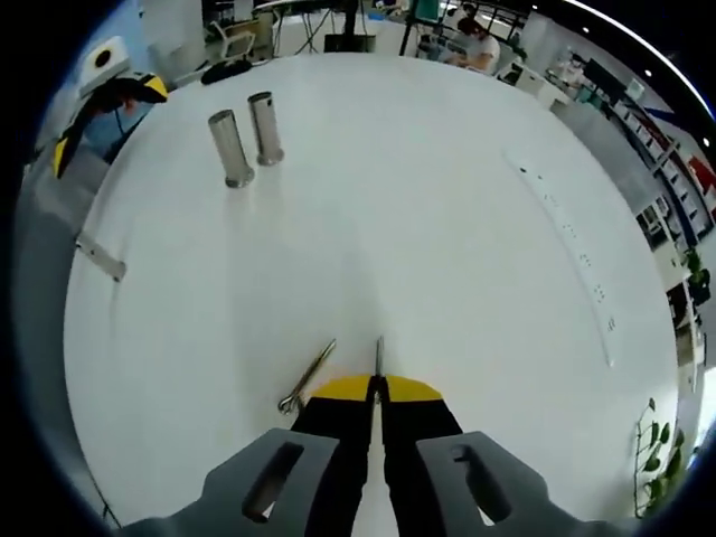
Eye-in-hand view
camera range to the spot at pixel (402, 357) = 13.2 centimeters.
nearest pick (the spot at pixel (416, 218), the thin cotter pin at (378, 356)) = The thin cotter pin at (378, 356).
the thin cotter pin at (378, 356) / the spot at pixel (404, 165) distance = 16.7 centimeters.
the spot at pixel (480, 366) observed depth = 13.5 centimeters.
the spot at pixel (464, 279) distance to camera = 16.0 centimeters.
the spot at pixel (404, 165) vs the spot at pixel (492, 302) nearer camera = The spot at pixel (492, 302).
camera-to-spot at pixel (297, 222) distance = 16.0 centimeters.
